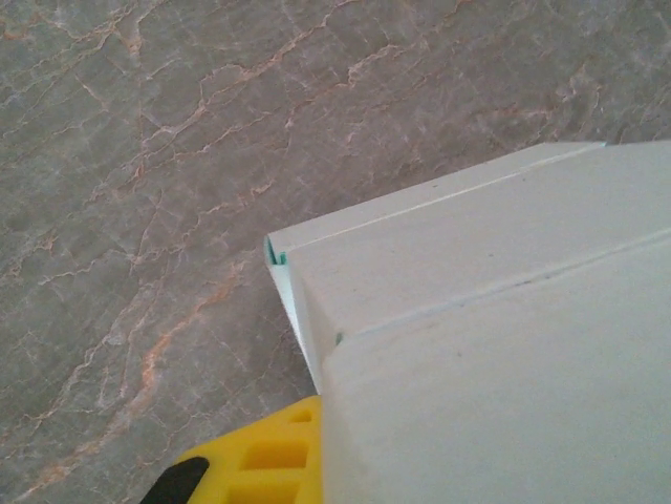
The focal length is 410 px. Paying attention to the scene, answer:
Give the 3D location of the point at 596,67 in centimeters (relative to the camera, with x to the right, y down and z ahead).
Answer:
(17.0, -11.8, 26.1)

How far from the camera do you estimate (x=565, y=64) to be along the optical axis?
26.1 cm

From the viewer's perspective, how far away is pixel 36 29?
25.6cm

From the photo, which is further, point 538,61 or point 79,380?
point 538,61

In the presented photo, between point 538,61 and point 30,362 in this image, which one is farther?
point 538,61

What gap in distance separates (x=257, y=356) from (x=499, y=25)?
0.26 meters

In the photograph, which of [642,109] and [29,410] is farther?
[642,109]

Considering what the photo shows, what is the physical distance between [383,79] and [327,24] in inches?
1.98

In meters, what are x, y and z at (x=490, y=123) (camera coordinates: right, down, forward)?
(0.100, -0.081, 0.256)

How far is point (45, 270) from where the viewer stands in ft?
0.80

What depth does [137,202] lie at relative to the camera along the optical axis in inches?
9.75

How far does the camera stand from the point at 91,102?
9.95 inches

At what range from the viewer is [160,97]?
25.4cm

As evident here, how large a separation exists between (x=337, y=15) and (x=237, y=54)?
0.07 meters

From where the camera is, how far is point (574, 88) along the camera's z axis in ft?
0.85

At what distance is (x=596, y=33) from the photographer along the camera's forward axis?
0.26 meters

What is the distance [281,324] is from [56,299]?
0.440ft

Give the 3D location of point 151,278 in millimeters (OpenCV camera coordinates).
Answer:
(-106, 15, 244)

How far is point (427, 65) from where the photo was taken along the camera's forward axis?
25.9cm

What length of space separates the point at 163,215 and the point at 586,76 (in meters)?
0.28

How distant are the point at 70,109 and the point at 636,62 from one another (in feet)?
1.18
